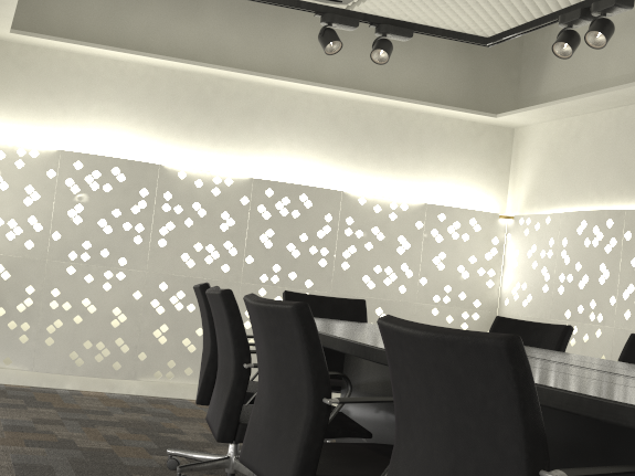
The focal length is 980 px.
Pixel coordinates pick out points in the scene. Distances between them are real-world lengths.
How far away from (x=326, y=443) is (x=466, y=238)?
4.24 meters

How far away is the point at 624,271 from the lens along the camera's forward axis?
5.51 metres

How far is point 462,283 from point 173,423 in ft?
7.80

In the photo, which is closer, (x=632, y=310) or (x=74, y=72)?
(x=632, y=310)

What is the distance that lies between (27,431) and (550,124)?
389 centimetres

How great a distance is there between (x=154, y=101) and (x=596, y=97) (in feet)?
8.47

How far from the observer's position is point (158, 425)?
16.0ft

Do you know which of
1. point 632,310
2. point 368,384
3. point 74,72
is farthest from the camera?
point 74,72

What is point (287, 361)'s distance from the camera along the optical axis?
2309mm

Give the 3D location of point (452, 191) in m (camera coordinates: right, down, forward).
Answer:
(0.90, -0.31, 6.69)

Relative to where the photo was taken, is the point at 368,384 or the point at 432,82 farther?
the point at 432,82

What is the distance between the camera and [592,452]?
7.30 feet

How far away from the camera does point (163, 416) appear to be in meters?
5.21

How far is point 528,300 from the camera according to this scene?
21.2 feet

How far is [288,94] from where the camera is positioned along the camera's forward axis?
20.6ft

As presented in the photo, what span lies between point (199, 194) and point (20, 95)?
1.22m

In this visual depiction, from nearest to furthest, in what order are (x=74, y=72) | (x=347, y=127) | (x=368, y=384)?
(x=368, y=384) < (x=74, y=72) < (x=347, y=127)

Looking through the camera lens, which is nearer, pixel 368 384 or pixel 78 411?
pixel 368 384

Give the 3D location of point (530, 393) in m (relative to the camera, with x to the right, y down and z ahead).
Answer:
(0.34, 0.25, 1.61)

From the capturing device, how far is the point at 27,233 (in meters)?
5.55

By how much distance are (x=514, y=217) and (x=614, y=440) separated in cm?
453

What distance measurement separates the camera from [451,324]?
654 cm

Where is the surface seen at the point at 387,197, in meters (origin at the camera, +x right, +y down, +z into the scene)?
(0.44, -0.26, 6.35)
